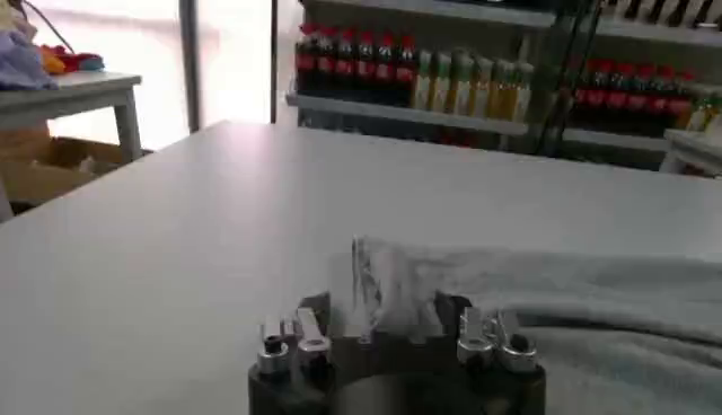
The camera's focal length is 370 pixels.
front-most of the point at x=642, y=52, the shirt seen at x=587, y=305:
shirt seen at x=587, y=305
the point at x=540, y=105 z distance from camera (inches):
50.7
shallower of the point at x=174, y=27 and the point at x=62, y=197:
point at x=62, y=197
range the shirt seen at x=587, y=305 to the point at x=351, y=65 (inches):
48.8
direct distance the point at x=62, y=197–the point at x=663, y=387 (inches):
18.0
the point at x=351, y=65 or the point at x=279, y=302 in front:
point at x=279, y=302
